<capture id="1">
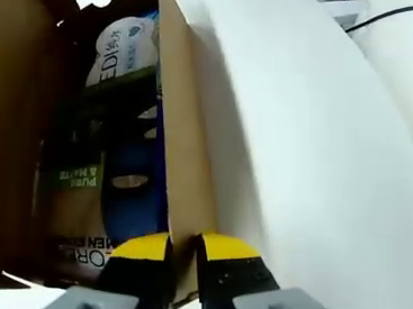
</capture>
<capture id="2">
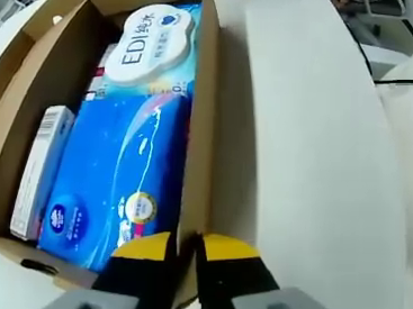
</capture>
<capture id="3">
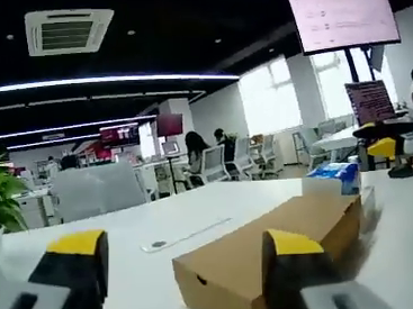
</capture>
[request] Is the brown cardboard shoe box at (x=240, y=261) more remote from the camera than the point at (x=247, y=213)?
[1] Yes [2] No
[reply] [2]
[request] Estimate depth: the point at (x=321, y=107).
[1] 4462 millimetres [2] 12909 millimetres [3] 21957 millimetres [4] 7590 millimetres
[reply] [1]
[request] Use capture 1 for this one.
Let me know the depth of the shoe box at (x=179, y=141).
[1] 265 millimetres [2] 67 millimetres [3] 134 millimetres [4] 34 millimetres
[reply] [3]
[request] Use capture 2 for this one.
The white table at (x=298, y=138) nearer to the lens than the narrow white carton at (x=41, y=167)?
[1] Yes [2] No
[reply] [2]
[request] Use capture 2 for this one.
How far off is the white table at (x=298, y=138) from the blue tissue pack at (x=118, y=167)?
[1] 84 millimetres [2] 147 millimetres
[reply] [2]
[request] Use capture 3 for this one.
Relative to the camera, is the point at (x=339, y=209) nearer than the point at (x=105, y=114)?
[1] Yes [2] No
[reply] [1]
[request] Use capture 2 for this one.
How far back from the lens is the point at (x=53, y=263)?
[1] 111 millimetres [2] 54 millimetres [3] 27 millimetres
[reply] [1]
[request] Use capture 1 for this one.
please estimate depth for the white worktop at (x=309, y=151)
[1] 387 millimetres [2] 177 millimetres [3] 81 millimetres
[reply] [2]
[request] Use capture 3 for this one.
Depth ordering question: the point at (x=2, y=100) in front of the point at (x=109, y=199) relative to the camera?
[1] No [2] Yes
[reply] [1]
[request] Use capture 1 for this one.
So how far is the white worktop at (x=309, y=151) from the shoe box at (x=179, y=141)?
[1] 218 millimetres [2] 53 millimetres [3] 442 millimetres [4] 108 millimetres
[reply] [4]
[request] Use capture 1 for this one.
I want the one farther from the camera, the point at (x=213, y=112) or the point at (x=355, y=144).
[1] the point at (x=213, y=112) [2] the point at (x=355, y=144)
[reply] [1]
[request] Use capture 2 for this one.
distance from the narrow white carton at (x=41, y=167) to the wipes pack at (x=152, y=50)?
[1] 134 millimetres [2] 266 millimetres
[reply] [1]
